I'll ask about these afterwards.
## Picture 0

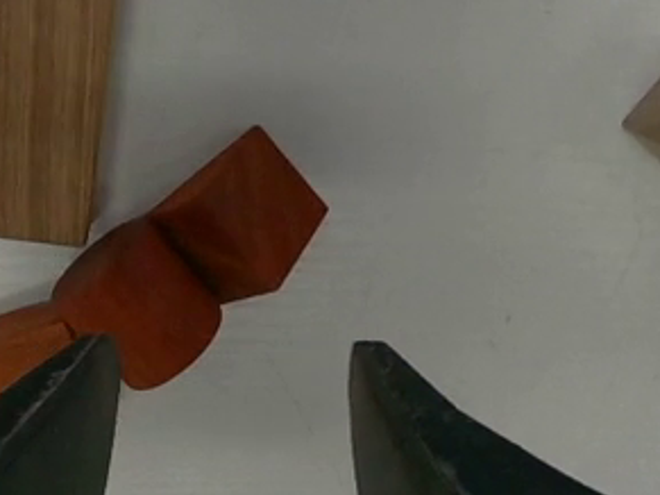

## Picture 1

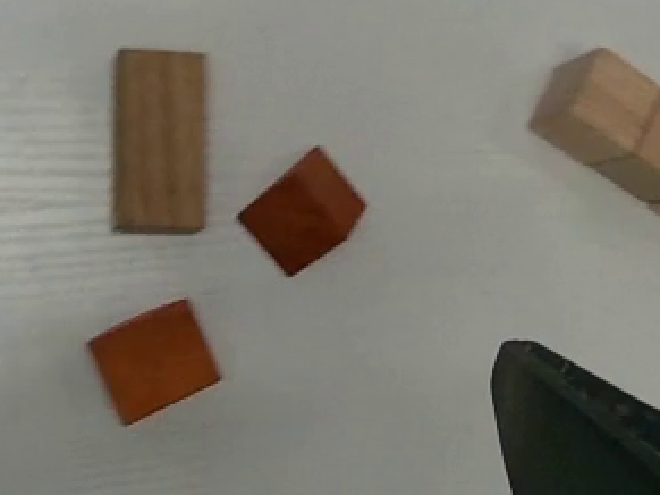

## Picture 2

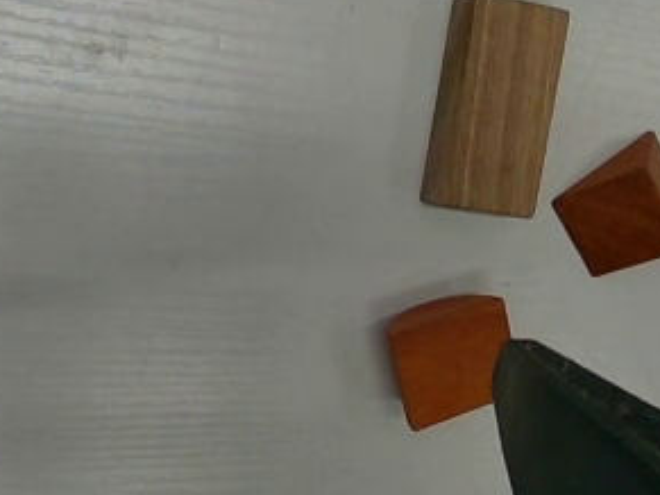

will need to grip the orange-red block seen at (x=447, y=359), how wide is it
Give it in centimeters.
3.5 centimetres
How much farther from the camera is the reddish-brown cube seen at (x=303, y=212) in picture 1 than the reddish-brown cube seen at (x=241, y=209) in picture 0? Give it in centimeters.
10.0 centimetres
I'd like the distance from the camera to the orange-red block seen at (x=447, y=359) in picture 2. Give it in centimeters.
24.7 centimetres
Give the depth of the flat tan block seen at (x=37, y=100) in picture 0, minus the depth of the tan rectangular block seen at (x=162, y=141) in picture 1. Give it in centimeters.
-10.1 centimetres
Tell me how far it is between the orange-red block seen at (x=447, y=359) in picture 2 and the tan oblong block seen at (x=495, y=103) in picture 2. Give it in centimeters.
7.2 centimetres
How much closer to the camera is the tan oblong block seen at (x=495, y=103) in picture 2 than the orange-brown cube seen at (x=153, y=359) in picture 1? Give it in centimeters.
4.0 centimetres
